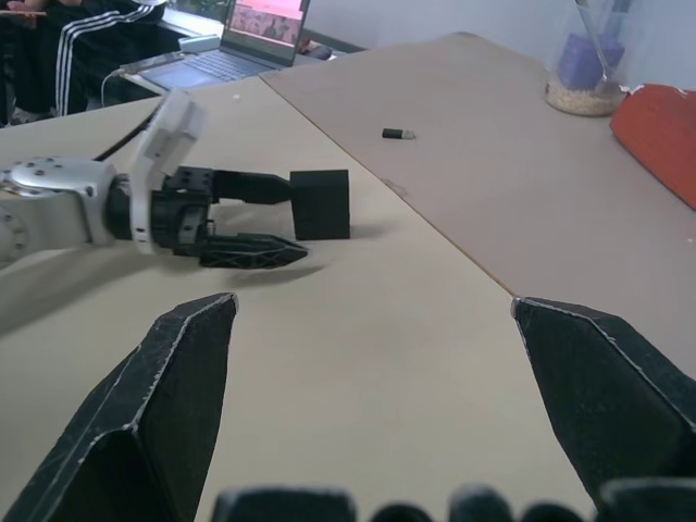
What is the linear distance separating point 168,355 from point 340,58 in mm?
689

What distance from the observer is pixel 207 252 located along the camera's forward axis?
29.7 centimetres

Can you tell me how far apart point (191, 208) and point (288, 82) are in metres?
0.365

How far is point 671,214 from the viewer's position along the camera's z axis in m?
0.382

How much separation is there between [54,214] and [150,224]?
0.059 metres

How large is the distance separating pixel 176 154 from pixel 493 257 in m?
0.241

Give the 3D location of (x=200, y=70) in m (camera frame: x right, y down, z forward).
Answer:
(-0.328, -0.440, 0.987)

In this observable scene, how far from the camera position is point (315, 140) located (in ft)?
1.544

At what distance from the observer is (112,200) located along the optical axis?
29.3 centimetres

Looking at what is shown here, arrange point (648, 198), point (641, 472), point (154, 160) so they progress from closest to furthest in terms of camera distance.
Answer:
point (641, 472) < point (154, 160) < point (648, 198)

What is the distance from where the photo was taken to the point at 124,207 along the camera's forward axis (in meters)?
0.293

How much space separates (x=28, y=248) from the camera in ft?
0.904

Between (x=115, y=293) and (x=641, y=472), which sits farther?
(x=115, y=293)

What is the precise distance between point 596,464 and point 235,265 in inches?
10.38

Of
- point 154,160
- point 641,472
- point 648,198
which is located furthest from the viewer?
point 648,198

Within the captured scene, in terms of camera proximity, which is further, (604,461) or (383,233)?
(383,233)

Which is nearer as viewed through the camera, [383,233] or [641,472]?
[641,472]

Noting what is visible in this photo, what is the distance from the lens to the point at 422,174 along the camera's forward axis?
41.8cm

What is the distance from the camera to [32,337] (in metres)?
0.272

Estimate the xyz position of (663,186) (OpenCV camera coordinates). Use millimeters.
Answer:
(314, -72, 417)

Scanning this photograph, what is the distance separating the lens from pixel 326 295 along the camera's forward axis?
30.1cm

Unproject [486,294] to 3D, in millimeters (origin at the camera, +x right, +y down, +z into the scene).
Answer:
(102, 24, 304)

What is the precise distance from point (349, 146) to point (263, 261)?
0.209 meters
